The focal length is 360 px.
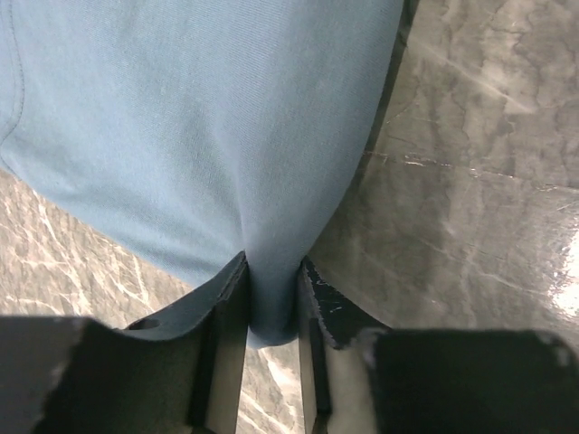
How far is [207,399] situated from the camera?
7.6 cm

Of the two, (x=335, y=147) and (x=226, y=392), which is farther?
(x=335, y=147)

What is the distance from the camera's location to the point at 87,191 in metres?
0.210

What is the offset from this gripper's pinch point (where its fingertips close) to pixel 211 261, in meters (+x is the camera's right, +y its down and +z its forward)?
(-0.032, 0.003, 0.025)

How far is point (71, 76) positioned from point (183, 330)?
19.1cm

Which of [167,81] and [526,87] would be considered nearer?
[526,87]

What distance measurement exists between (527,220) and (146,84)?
16.9 centimetres

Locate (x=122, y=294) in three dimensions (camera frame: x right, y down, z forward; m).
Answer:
(-0.103, 0.047, 0.219)

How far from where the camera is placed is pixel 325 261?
0.488ft

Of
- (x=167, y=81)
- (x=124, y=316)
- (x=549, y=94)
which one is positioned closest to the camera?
(x=549, y=94)

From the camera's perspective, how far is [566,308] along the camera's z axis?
111mm

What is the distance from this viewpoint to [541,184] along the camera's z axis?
10.9 cm

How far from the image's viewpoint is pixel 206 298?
0.094m

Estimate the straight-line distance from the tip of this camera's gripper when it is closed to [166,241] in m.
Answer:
0.068

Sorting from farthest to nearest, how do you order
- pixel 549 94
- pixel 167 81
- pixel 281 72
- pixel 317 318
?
pixel 167 81
pixel 281 72
pixel 549 94
pixel 317 318

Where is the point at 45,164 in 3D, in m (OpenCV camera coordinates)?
(-0.155, -0.035, 0.224)

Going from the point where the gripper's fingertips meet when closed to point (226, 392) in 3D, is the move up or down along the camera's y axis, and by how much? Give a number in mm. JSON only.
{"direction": "down", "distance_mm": 31}

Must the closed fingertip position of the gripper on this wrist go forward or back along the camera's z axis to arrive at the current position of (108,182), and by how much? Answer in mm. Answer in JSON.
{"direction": "forward", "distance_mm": 50}

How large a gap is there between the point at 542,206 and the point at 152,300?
7.62 inches

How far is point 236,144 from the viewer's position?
0.144 m

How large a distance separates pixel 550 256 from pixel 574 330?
0.025 metres

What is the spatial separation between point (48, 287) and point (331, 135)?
252mm

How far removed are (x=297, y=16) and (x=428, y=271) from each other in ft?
0.335

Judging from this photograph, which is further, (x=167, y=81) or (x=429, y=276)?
(x=167, y=81)

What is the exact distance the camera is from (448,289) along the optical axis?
12.7cm

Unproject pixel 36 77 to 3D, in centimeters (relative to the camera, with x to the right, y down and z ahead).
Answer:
(-15.2, -8.6, 21.1)

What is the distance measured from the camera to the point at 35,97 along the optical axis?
21.6 cm
